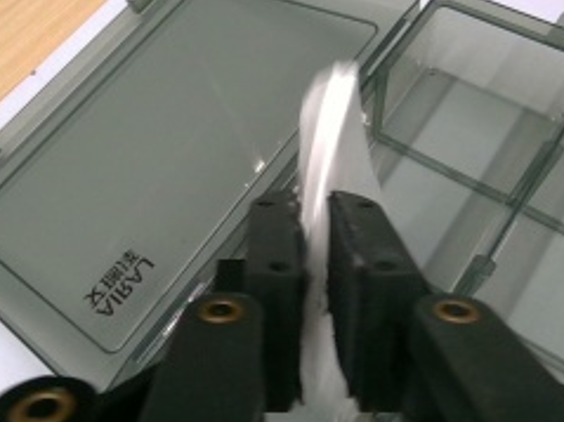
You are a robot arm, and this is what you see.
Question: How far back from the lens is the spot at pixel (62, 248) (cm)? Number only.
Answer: 21

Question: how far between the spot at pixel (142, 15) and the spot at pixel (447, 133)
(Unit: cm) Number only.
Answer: 16

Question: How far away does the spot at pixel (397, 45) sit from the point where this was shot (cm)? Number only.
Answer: 20

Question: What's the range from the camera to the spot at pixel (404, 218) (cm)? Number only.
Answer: 20

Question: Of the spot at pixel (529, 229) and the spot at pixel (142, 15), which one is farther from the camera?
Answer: spot at pixel (142, 15)

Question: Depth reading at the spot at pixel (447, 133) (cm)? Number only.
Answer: 22

